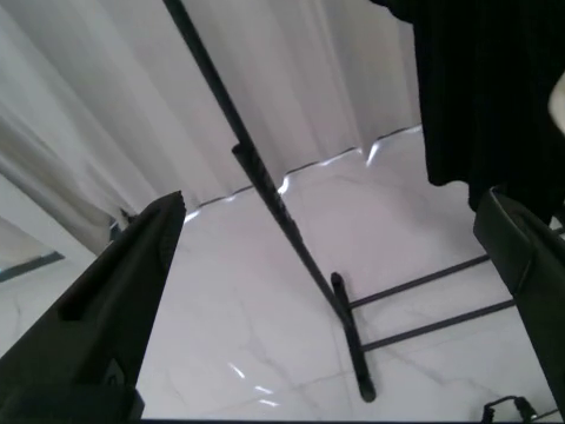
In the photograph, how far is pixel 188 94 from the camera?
1306 mm

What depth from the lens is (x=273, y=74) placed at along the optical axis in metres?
1.317

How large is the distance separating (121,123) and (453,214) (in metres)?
1.194

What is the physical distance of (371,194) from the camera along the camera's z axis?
1470mm

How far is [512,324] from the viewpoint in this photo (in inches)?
39.33

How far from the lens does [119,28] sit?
1.129 metres

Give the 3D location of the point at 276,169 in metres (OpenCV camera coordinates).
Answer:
(-0.025, -0.177, 1.601)

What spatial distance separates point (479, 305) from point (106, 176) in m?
1.363

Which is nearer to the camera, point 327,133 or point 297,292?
point 297,292

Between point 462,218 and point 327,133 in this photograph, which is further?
point 327,133

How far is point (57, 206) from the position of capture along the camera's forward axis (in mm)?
1506

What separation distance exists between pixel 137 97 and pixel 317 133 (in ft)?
2.190

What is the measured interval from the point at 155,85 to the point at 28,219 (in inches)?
28.62

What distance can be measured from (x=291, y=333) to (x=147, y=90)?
92.1cm

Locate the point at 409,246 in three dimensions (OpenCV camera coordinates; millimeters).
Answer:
(426, 118, 1270)

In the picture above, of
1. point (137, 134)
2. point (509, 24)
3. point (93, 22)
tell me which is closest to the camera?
point (509, 24)

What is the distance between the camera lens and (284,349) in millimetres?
1185

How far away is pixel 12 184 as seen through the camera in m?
1.368

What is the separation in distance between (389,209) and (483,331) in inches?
21.03

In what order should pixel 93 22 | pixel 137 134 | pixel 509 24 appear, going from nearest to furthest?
1. pixel 509 24
2. pixel 93 22
3. pixel 137 134

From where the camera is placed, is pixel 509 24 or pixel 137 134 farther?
pixel 137 134

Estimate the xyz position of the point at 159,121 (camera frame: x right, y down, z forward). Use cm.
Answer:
(-43.5, -31.9, 137.7)

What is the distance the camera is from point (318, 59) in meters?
1.304
